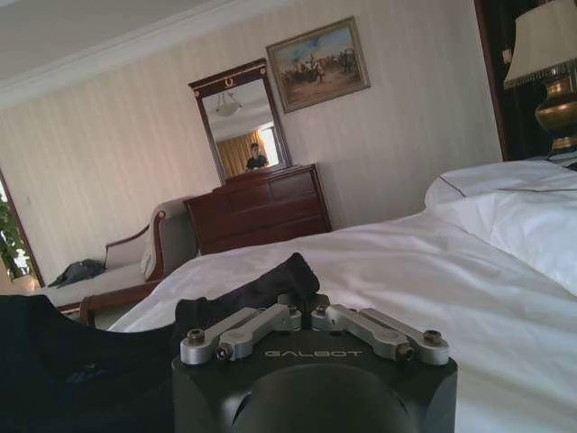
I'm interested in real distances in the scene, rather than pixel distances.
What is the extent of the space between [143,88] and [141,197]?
105.8 centimetres

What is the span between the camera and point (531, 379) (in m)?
0.380

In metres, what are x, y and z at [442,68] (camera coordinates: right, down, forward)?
(1.344, -1.295, 2.996)

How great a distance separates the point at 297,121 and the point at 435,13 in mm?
1443

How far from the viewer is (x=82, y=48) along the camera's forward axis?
325.0 centimetres

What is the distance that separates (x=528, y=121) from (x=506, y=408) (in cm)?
313.2

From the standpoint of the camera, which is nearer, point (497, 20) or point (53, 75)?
point (497, 20)

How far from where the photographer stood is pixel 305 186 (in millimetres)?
2863

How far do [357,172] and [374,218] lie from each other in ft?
1.497

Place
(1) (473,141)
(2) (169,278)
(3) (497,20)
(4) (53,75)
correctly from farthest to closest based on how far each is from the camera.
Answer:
(4) (53,75) > (1) (473,141) > (3) (497,20) > (2) (169,278)

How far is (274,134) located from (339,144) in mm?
601

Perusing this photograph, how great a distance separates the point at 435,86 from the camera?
3.029 meters

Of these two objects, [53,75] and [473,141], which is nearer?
[473,141]

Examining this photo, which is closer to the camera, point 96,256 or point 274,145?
point 274,145

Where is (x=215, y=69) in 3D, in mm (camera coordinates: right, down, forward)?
(-649, -1389, 3264)

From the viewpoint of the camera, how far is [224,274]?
45.09 inches

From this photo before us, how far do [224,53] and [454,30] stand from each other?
1.997 metres

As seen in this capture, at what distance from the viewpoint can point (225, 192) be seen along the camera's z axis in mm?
2965

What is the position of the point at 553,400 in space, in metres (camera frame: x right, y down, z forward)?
(0.264, 0.178, 0.346)

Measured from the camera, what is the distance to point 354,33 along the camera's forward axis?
303.6 centimetres

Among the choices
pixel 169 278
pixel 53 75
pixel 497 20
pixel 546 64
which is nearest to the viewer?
pixel 169 278

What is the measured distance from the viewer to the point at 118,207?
3.644m

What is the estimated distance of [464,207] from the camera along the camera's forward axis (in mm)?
861
